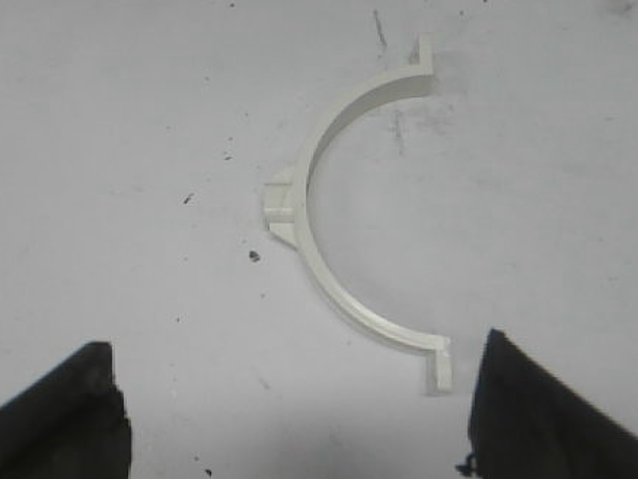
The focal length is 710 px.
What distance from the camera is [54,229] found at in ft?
0.978

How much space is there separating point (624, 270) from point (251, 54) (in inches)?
7.34

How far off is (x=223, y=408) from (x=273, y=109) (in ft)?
0.427

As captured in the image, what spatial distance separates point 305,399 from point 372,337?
0.120 feet

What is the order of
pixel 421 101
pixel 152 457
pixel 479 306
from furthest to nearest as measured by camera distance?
pixel 421 101 → pixel 479 306 → pixel 152 457

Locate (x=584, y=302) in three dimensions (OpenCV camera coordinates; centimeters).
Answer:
(10.9, 2.6, 29.6)

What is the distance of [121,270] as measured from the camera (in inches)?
11.58

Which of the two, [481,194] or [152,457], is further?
[481,194]

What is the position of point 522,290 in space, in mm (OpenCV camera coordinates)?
(84, 21, 297)

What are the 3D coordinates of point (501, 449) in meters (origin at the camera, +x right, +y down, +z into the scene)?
(0.028, 0.033, 0.112)

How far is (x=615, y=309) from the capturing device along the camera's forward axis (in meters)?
0.296

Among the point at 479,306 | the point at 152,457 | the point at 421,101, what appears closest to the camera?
the point at 152,457

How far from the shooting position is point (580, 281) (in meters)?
0.299

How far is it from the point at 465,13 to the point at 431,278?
128mm

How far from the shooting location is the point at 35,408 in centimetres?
9.5

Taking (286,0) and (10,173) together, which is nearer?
(10,173)

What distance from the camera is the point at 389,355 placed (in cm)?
28.8

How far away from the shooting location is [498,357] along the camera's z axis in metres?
0.117

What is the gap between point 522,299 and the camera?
29.6cm

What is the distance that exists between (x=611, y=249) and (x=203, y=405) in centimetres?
18.0

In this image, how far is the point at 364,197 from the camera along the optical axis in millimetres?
307

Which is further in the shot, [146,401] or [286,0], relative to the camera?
[286,0]

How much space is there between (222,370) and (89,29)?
16.7 cm
